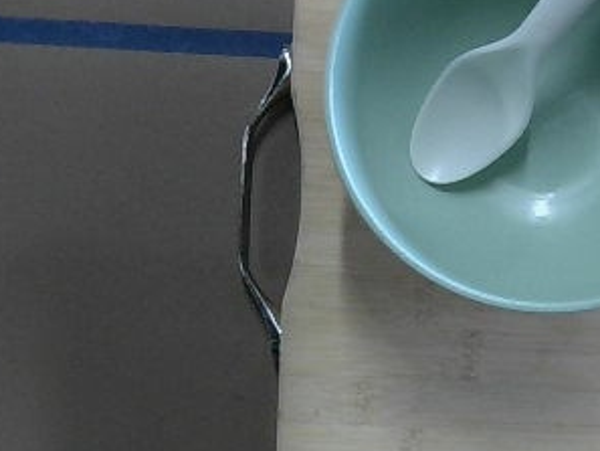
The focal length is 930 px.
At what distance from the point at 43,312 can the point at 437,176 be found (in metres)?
0.16

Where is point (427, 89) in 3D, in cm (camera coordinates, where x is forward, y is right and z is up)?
(32.5, 4.4, 4.7)

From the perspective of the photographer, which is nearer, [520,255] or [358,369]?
[520,255]

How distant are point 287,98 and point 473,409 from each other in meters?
0.14

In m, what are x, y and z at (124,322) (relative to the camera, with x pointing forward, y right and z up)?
(0.372, -0.067, -0.038)

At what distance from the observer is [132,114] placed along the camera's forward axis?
0.38 metres

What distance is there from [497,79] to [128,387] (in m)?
0.18

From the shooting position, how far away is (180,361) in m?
0.37

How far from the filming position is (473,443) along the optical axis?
1.123 feet

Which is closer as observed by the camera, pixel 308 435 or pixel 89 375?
pixel 308 435

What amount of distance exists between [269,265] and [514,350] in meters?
0.10

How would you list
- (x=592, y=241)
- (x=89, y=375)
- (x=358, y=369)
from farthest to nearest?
(x=89, y=375)
(x=358, y=369)
(x=592, y=241)

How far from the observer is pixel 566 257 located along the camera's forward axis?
30.2cm

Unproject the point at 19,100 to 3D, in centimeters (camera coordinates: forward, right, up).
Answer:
(38.4, -10.7, 4.7)

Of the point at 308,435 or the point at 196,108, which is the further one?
the point at 196,108

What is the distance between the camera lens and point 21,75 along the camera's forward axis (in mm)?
385

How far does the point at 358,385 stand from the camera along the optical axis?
0.35 metres

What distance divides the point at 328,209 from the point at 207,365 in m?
0.08

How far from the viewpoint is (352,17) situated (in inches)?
11.47

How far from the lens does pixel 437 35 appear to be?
32.3cm

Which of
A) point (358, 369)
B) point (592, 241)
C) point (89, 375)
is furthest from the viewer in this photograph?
point (89, 375)

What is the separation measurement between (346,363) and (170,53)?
0.450 feet

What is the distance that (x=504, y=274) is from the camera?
0.29 metres
